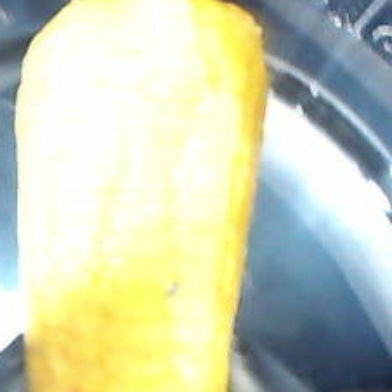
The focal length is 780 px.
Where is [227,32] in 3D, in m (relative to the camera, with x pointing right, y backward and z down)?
(0.004, -0.110, -0.023)

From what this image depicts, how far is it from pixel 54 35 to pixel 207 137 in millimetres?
26

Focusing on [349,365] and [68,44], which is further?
[349,365]

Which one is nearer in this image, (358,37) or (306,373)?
(358,37)

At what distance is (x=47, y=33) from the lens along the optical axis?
0.111m

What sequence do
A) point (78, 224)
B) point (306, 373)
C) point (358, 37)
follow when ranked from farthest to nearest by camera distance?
point (306, 373) → point (358, 37) → point (78, 224)

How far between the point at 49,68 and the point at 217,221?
3.2 centimetres

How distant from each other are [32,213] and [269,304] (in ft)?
0.281

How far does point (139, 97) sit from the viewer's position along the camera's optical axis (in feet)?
0.350

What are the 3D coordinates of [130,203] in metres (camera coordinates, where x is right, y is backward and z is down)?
(-0.009, -0.105, 0.001)

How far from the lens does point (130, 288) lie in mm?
105

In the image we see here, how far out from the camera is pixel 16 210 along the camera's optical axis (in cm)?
16.6

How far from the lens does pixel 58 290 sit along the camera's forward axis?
106mm

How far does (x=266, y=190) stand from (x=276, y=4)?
0.147ft

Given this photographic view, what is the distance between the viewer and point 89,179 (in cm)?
10.5

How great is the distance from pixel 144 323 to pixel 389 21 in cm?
8.1

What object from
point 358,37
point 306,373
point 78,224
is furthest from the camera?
point 306,373

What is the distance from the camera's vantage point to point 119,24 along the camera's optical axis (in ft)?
0.356

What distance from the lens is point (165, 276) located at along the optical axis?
4.16 inches

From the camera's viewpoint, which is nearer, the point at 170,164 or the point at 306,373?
the point at 170,164

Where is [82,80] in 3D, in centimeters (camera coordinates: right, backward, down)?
(-1.6, -10.7, -1.6)

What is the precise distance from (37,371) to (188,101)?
0.142 feet

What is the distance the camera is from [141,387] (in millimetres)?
105
